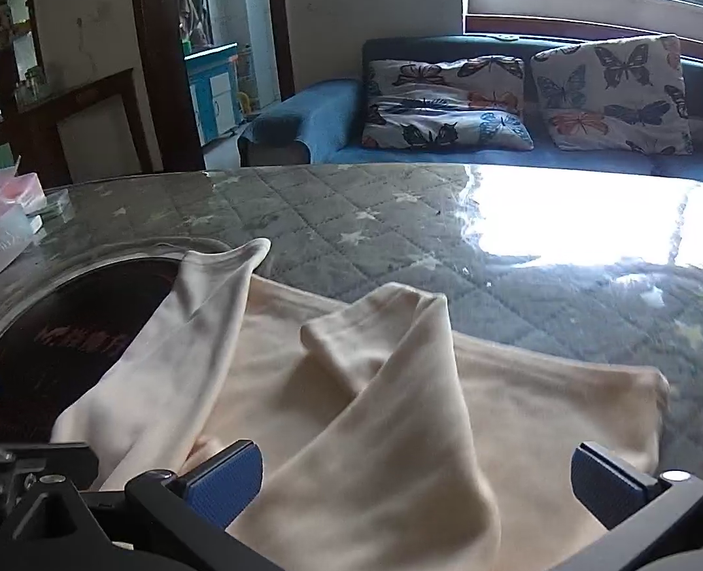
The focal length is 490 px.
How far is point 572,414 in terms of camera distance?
0.706 ft

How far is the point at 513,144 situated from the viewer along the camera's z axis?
5.092 feet

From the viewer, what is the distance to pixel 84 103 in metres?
2.036

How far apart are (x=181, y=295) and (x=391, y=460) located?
0.234 metres

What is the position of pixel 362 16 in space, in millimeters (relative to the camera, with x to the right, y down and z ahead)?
(13, -1188, 1909)

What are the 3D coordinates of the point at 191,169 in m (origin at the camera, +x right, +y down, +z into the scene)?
(-0.948, -0.687, 2.695)

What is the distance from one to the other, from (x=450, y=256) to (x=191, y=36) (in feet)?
13.017

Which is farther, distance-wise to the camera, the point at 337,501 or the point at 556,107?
the point at 556,107

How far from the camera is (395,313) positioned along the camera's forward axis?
291mm

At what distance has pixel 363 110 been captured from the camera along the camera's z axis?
185.9cm

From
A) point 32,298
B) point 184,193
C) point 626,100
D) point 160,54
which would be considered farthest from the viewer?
point 160,54

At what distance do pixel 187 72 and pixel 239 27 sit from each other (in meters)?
1.834

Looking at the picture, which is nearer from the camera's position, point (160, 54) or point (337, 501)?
point (337, 501)

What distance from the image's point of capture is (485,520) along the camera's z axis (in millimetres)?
161

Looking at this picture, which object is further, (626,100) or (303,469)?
(626,100)

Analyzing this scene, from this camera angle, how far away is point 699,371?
0.743ft

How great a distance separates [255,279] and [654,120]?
69.69 inches

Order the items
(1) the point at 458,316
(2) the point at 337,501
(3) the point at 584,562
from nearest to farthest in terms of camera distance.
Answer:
1. (3) the point at 584,562
2. (2) the point at 337,501
3. (1) the point at 458,316

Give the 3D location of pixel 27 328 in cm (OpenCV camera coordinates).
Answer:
(-29.9, 3.1, 37.2)

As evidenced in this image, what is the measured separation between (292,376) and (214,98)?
3.477 m

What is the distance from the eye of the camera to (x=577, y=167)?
1402 mm

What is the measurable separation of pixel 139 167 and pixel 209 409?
272.9 cm

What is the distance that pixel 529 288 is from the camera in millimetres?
317
